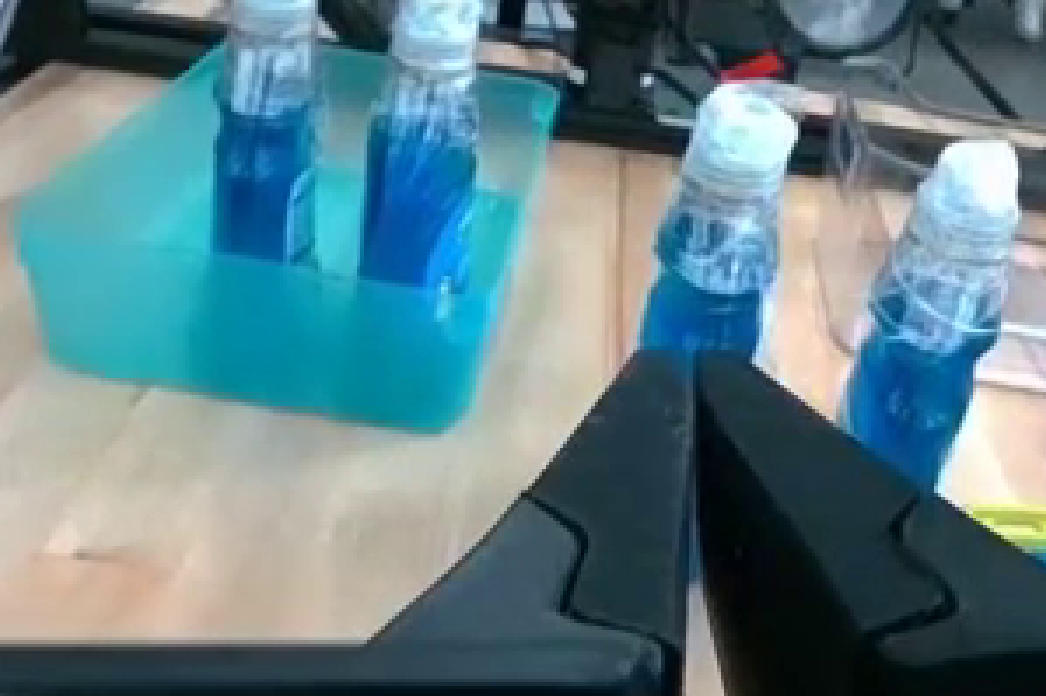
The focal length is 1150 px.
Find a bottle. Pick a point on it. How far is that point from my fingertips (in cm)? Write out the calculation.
Where the fingertips would meet: pixel (715, 417), depth ≈ 10.9 cm
Bottle: pixel (939, 288), depth ≈ 33.3 cm
Ahead = object depth - fingertip depth = 33.3 - 10.9 = 22.4 cm
Right of the fingertips ≈ 8.7 cm
Down from the fingertips ≈ 0.0 cm
Total distance = √(ahead² + right² + down²) = √(22.4² + 8.7² + 0.0²) = 24.0 cm
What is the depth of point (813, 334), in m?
0.567
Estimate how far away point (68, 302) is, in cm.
43.4
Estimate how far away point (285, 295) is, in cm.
42.1
